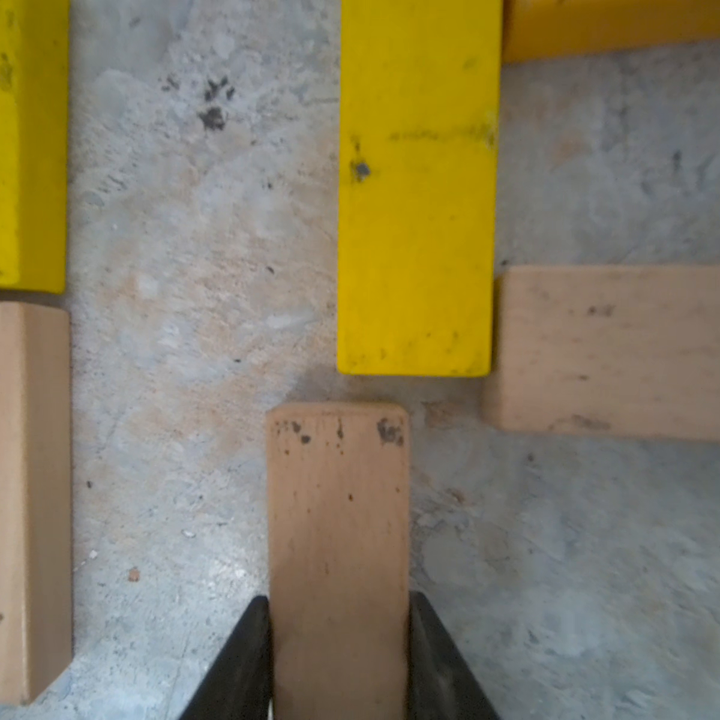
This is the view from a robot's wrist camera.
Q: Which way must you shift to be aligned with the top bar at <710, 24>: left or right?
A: The top bar at <710, 24> is positioned to the gripper's right.
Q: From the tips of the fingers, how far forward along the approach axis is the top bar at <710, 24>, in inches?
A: Looking down the gripper's axis, the fingertips are behind the top bar at <710, 24> by 1.4 in.
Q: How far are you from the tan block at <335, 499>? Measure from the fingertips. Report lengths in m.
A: Distance from the claw tips to the tan block at <335, 499> is estimated at 0.033 m.
